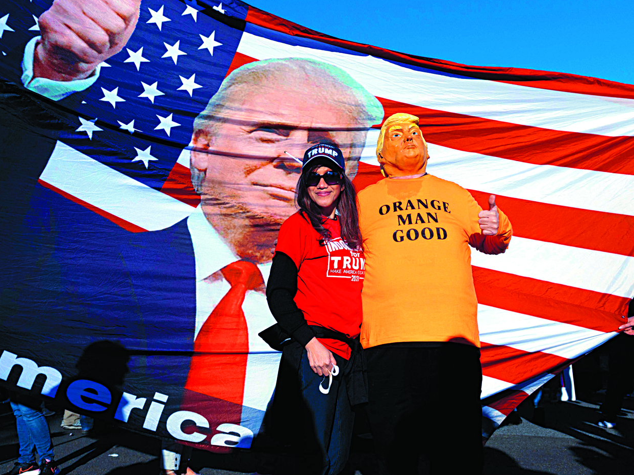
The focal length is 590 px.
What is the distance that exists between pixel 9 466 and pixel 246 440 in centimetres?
279

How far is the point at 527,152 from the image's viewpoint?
12.2 feet

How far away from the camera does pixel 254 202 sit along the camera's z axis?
356 centimetres

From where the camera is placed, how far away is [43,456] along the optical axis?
14.2 feet

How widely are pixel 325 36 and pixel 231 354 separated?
83.9 inches

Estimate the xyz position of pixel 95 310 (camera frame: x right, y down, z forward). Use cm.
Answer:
(-120, 39, 324)

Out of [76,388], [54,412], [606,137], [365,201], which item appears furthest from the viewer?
[54,412]

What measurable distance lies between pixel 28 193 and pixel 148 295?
877 millimetres

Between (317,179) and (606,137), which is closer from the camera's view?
(317,179)

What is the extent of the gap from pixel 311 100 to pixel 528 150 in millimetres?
1412

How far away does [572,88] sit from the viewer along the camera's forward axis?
377cm

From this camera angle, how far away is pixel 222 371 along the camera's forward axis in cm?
327

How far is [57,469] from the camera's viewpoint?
14.7 feet

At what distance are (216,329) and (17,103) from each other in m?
1.73

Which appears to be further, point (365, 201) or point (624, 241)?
point (624, 241)

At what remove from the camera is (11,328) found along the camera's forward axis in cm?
314

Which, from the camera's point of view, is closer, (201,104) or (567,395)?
(201,104)

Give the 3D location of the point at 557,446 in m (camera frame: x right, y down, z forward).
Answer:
(2.03, 1.77, 4.90)

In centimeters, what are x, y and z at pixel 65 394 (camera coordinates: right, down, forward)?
(-129, 81, 308)

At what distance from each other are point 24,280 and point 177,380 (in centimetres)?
98

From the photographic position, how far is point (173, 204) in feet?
11.5

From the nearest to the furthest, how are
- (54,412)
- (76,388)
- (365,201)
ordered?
(365,201) < (76,388) < (54,412)

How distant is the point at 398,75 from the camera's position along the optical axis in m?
3.84
